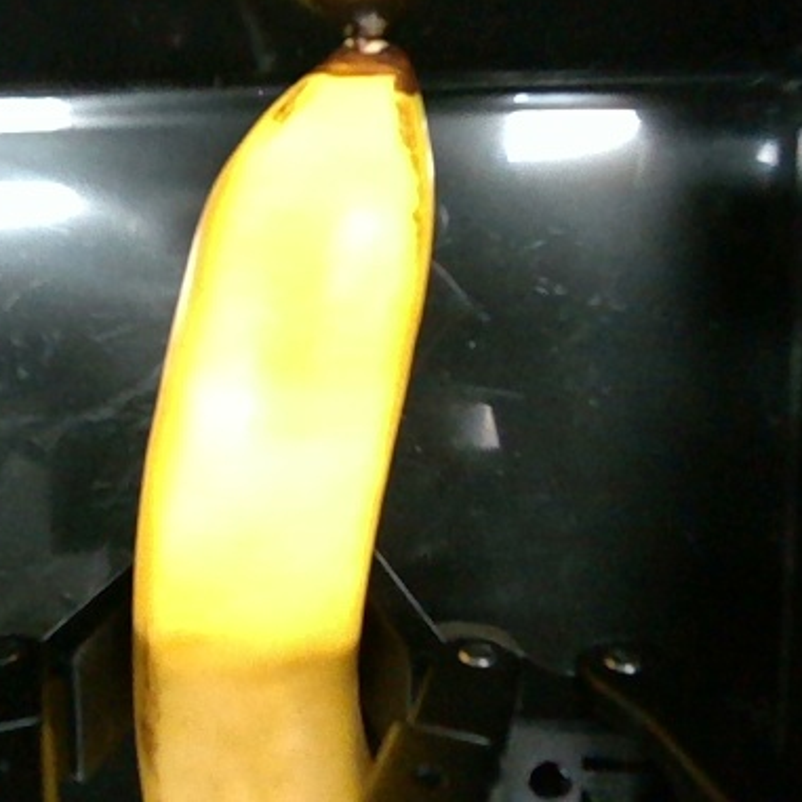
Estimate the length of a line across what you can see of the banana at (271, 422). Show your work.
Actual size ≈ 3.4 cm
Endpoints: (156, 408), (394, 437)
Size in the image = sqrt((394 - 156)^2 + (437 - 408)^2) = 240 px
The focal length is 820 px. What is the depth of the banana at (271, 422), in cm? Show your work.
Depth = focal length * actual size / size in the image = 820 * 3.4 / 240 = 11.6 cm
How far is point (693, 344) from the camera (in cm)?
15.6
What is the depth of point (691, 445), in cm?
15.8
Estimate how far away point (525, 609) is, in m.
0.162
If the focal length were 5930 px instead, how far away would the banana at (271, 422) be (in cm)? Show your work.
Depth = focal length * actual size / size in the image = 5930 * 3.4 / 240 = 84.0 cm
